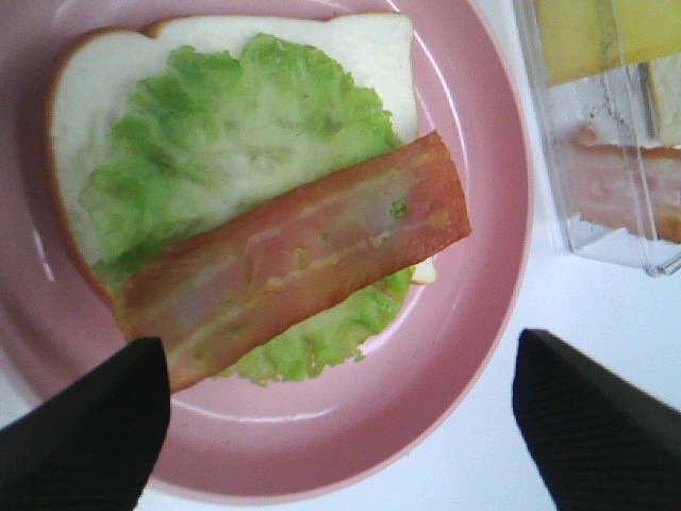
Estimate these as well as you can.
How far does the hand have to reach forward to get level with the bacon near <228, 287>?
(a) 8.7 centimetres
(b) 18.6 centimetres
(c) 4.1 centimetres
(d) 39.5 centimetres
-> c
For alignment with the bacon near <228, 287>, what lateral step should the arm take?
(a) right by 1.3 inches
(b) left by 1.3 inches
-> b
